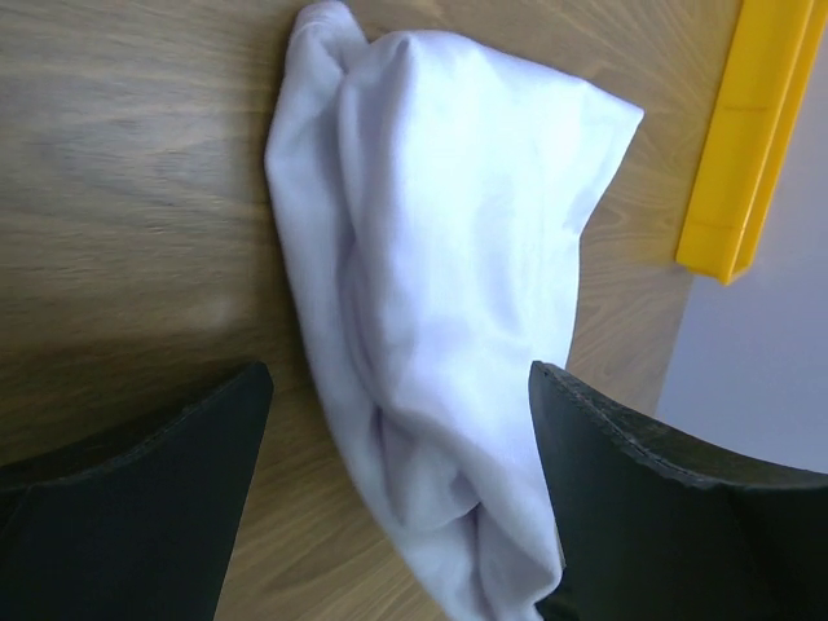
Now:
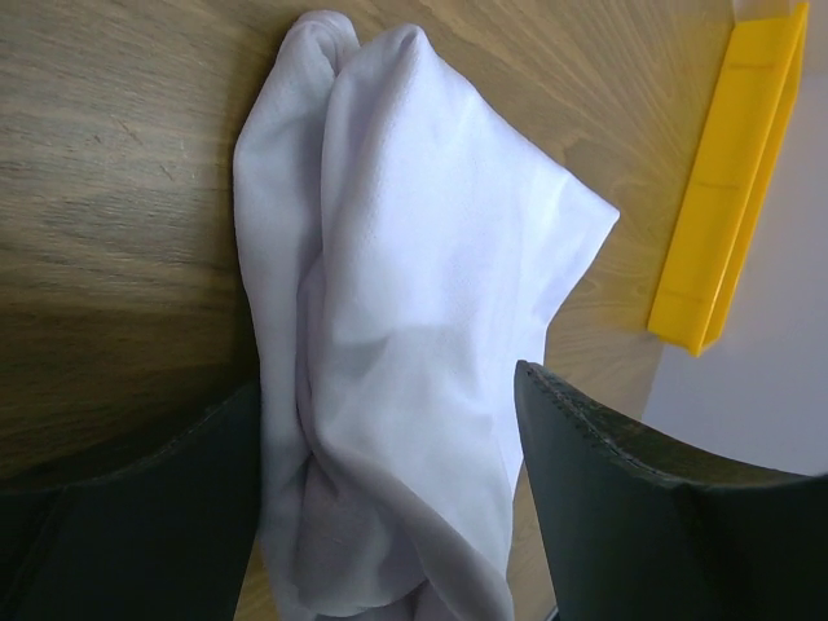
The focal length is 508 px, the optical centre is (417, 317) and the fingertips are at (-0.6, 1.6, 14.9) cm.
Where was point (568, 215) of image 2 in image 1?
[590, 127]
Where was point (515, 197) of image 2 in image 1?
[532, 131]
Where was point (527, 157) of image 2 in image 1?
[540, 83]
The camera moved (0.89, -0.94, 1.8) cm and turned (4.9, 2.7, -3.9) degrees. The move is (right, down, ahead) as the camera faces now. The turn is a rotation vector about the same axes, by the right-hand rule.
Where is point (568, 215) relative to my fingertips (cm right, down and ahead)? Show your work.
In image 1: (590, 127)
Lens distortion: too large to triangulate
Depth by eye ≈ 23.9 cm
Right of the camera = (x - centre x) × depth / focal length = (568 - 417) × 23.9 / 508 = 7.1 cm
Down from the camera = (y - centre y) × depth / focal length = (215 - 317) × 23.9 / 508 = -4.8 cm
From the fingertips = (right, down, depth) - fingertips = (7.1, -4.8, 23.9) - (-0.6, 1.6, 14.9) = (7.7, -6.4, 9.0) cm
If I closed now, would that point be between the fingertips? no
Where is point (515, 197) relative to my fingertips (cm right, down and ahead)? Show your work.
In image 1: (532, 131)
Lens distortion: too large to triangulate
Depth by eye ≈ 19.3 cm
Right of the camera = (x - centre x) × depth / focal length = (515 - 417) × 19.3 / 508 = 3.7 cm
Down from the camera = (y - centre y) × depth / focal length = (197 - 317) × 19.3 / 508 = -4.6 cm
From the fingertips = (right, down, depth) - fingertips = (3.7, -4.6, 19.3) - (-0.6, 1.6, 14.9) = (4.3, -6.2, 4.4) cm
If I closed now, would that point be between the fingertips? no
